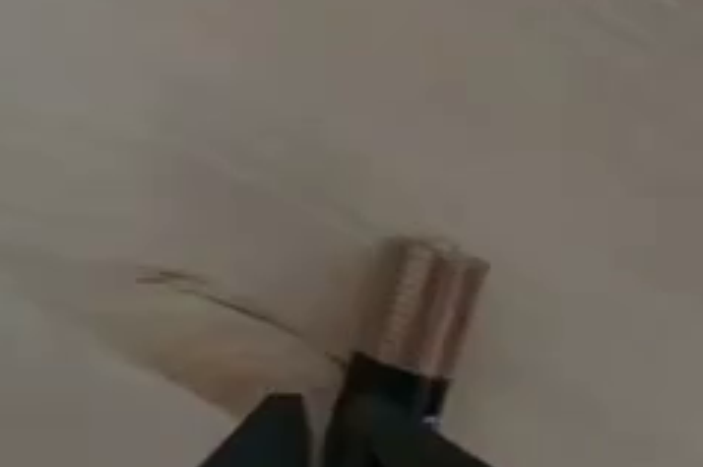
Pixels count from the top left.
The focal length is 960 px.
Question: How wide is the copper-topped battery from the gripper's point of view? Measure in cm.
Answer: about 1.4 cm

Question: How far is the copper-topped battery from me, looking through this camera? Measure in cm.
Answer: about 13.0 cm

